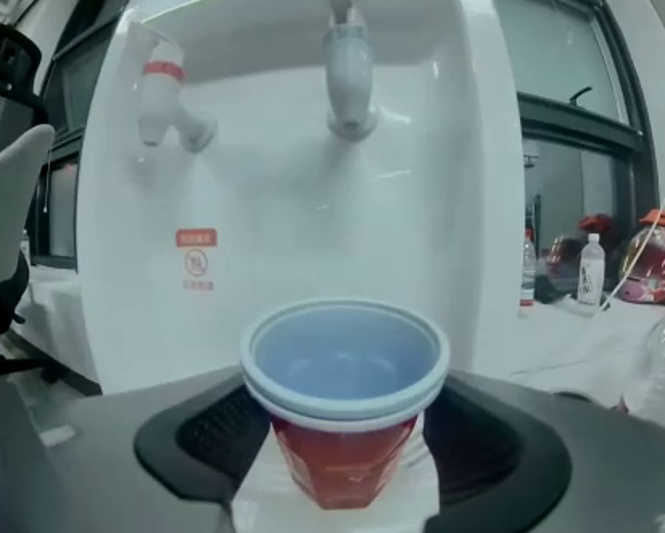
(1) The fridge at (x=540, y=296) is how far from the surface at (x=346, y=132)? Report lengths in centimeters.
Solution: I can't see the fridge here.
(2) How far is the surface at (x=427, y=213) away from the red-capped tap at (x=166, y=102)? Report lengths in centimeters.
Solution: Approximately 16.7 cm.
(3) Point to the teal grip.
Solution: I don't see a teal grip.
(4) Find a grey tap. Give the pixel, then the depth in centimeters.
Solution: (x=346, y=68), 8.9 cm
